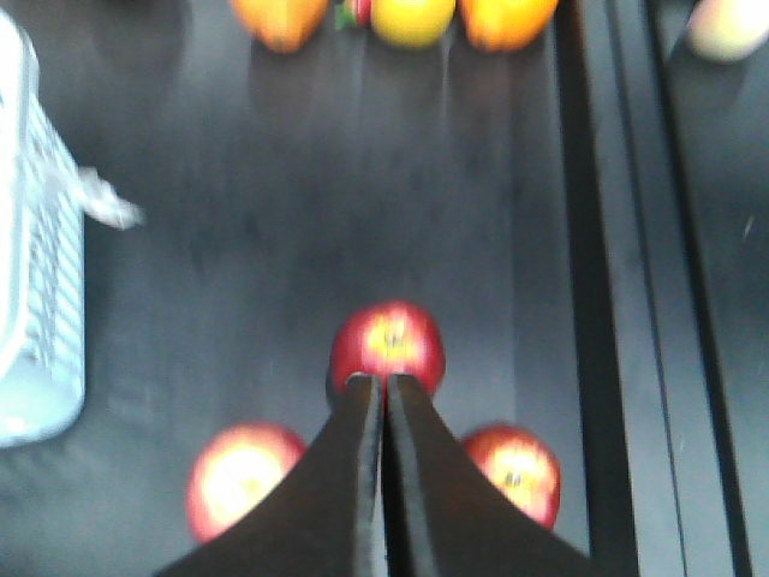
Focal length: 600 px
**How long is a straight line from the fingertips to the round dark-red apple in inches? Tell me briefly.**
Something like 9.4 in.

